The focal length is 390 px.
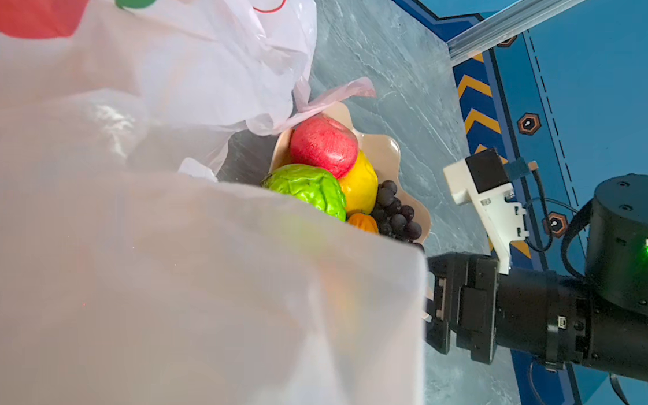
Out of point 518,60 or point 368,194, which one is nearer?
point 368,194

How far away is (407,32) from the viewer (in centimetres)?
72.0

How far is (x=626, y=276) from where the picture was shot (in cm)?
23.1

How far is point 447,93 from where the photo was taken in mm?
790

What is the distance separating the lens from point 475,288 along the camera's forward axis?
0.278 meters

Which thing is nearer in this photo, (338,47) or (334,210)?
(334,210)

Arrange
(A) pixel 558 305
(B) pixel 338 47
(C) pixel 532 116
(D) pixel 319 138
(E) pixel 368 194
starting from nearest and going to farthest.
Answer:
(A) pixel 558 305
(D) pixel 319 138
(E) pixel 368 194
(B) pixel 338 47
(C) pixel 532 116

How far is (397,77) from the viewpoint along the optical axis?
65.5 centimetres

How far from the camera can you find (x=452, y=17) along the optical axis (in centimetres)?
81.5

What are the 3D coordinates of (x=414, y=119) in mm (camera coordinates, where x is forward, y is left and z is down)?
(663, -155, -136)

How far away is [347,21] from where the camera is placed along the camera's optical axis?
0.583m

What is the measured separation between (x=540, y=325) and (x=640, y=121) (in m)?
0.603

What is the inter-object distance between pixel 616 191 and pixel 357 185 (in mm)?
204

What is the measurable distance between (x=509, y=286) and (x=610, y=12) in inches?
27.51

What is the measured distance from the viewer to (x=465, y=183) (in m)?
0.310

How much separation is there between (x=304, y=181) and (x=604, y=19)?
0.751m

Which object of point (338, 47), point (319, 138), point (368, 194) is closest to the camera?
point (319, 138)

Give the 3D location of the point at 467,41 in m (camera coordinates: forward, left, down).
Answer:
(0.872, -0.332, -0.349)

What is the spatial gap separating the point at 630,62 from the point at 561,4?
16.8cm

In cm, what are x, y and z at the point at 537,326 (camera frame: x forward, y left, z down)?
(27.7, -14.8, 7.9)

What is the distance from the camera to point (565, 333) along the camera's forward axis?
27.0cm

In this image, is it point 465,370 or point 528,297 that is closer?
point 528,297

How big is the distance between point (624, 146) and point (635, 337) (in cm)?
57.5
